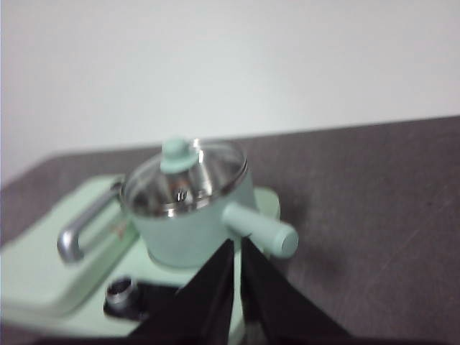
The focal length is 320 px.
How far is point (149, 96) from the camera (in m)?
0.853
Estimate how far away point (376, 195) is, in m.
0.498
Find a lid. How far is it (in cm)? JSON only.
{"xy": [190, 174], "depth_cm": 36.8}
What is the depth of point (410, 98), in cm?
66.1
